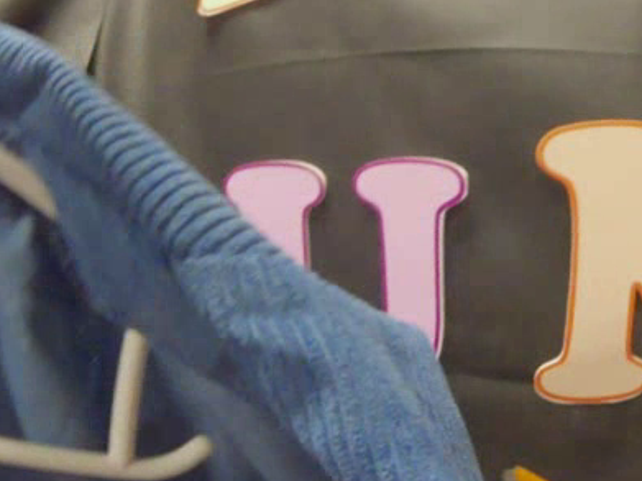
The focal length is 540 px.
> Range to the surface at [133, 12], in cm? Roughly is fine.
76 cm from the camera.
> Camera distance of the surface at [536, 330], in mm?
Around 458 mm.
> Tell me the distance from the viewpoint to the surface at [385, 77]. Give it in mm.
538 mm.
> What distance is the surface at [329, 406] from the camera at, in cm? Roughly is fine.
10 cm.
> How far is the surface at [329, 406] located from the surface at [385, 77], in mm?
Roughly 503 mm in a straight line.
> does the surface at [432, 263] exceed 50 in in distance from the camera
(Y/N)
N
